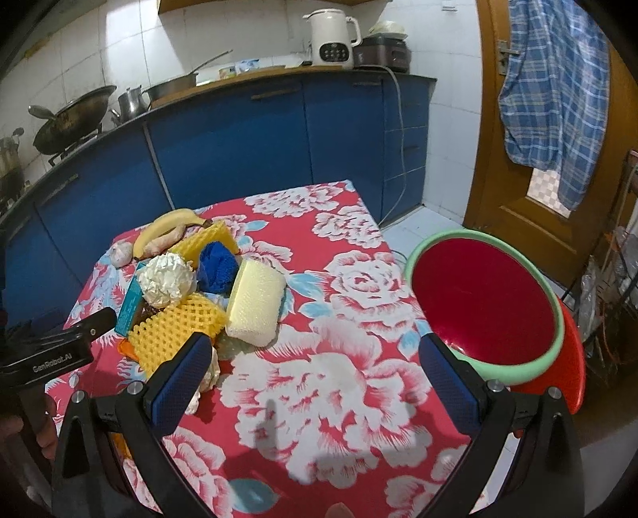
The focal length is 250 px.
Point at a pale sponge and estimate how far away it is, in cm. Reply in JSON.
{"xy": [255, 307], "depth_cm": 21.3}
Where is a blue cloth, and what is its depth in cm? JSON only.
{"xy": [217, 267], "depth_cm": 22.7}
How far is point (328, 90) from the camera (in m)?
0.660
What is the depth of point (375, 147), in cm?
91.7
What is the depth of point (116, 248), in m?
0.333
